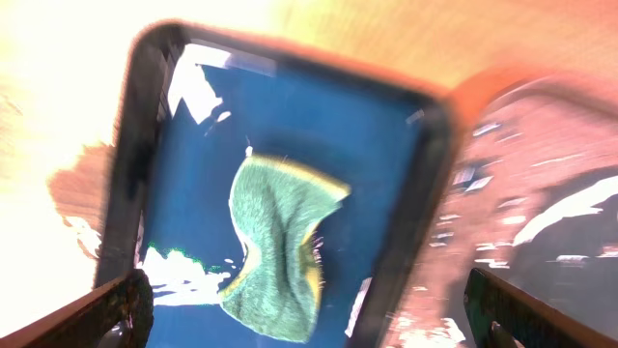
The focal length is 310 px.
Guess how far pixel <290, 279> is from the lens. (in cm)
about 20.5 centimetres
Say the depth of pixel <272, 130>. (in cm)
about 21.4 centimetres
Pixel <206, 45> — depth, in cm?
about 20.2 centimetres
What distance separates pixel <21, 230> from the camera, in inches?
about 8.9 inches
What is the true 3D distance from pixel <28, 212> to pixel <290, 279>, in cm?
about 19.5 centimetres
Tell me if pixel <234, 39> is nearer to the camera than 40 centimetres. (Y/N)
Y
